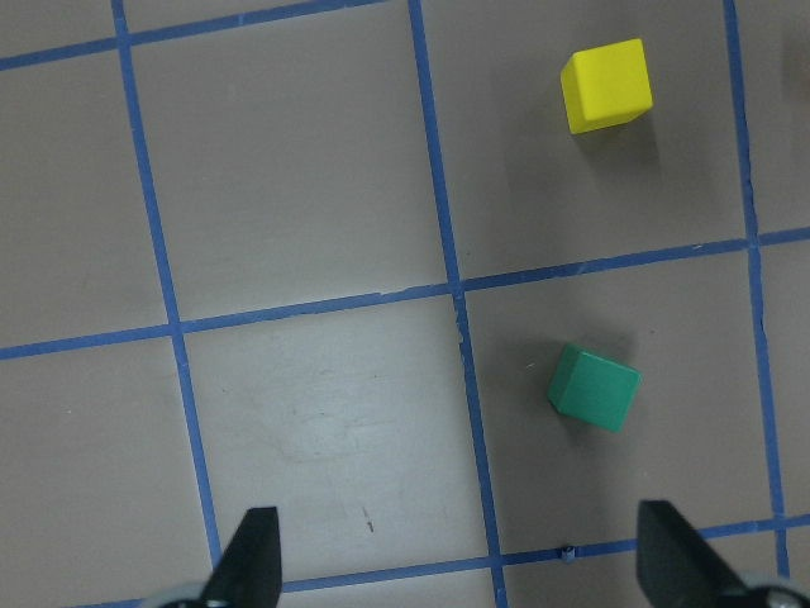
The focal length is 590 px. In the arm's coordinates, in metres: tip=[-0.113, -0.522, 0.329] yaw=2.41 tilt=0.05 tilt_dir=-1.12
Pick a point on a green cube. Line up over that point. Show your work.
Green cube: pixel (591, 389)
Going straight down, the gripper lands at: (442, 340)
Offset right in the image ≈ 0.114 m
Offset up in the image ≈ -0.032 m
Image right, in the arm's axes = (cos(yaw), sin(yaw)) = (cos(2.41), sin(2.41)) = (-0.744, 0.668)
Image up, in the arm's axes = (-sin(yaw), cos(yaw)) = (-0.668, -0.744)
Move = offset right × image right + offset up × image up = 0.114 × (-0.744, 0.668) + (-0.032) × (-0.668, -0.744) = (-0.063, 0.100) m
Goal = tip + move = (-0.113, -0.522) + (-0.063, 0.100) = (-0.176, -0.422) m
Length of the move = √((-0.063)² + 0.100²) = 0.118 m
Lined up already (within 0.02 m)? 0.118 ≥ 0.02, so no
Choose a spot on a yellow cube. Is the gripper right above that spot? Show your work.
Yellow cube: pixel (605, 79)
Going straight down, the gripper lands at: (442, 340)
Offset right in the image ≈ 0.118 m
Offset up in the image ≈ 0.197 m
Image right, in the arm's axes = (cos(yaw), sin(yaw)) = (cos(2.41), sin(2.41)) = (-0.744, 0.668)
Image up, in the arm's axes = (-sin(yaw), cos(yaw)) = (-0.668, -0.744)
Move = offset right × image right + offset up × image up = 0.118 × (-0.744, 0.668) + 0.197 × (-0.668, -0.744) = (-0.219, -0.068) m
Goal = tip + move = (-0.113, -0.522) + (-0.219, -0.068) = (-0.332, -0.590) m
Length of the move = √((-0.219)² + (-0.068)²) = 0.229 m
Lined up (within 0.02 m)? 0.229 ≥ 0.02, so no
